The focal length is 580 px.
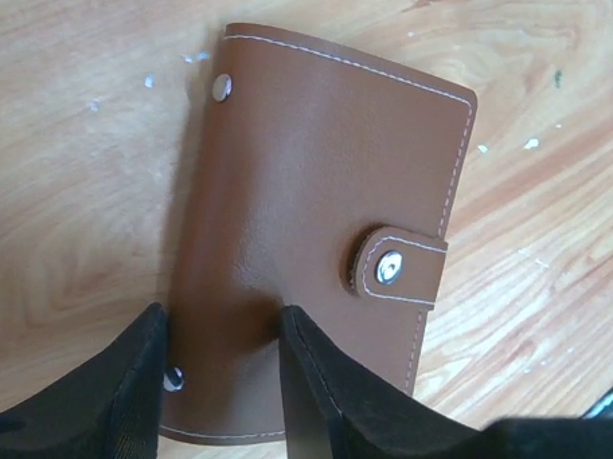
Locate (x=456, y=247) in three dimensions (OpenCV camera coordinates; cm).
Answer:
(5.1, 0.6, 20.9)

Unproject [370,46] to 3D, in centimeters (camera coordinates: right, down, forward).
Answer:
(1.8, -5.3, 17.2)

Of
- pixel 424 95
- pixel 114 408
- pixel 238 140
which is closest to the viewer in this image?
pixel 114 408

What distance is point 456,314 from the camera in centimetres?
21.6

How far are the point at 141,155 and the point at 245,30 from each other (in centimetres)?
3.9

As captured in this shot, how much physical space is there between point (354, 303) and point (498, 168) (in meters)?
0.09

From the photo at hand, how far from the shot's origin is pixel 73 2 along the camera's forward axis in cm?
12.3

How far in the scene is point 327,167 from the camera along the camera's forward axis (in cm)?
15.1

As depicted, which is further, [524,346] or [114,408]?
[524,346]

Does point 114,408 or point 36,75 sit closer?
point 114,408

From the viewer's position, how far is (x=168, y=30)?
0.449 ft

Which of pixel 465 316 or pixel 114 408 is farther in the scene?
pixel 465 316

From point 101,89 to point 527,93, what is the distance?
15.2 cm

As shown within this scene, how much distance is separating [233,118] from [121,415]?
83 mm

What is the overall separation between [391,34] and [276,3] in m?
0.04

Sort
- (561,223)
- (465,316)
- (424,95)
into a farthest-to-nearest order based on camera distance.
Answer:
(561,223) → (465,316) → (424,95)

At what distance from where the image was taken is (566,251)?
0.25m

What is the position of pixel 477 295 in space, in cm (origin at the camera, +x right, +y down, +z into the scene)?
(6.2, 2.5, 22.1)

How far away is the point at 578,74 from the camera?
0.757 ft

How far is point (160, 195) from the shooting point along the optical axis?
0.14m

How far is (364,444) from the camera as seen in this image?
0.207ft

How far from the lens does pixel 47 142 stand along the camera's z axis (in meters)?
0.12

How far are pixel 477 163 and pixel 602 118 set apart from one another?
2.82 inches
